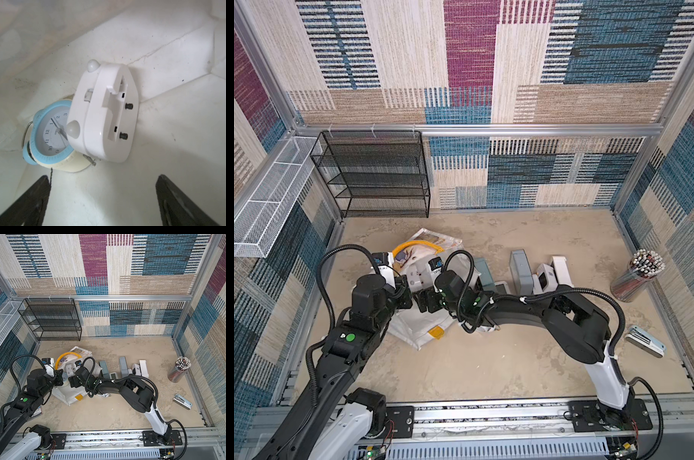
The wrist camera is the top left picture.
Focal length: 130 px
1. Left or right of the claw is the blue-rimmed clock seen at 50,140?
left
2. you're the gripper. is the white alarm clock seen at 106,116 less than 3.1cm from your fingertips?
no
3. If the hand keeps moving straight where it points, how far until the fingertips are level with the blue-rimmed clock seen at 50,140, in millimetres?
57mm
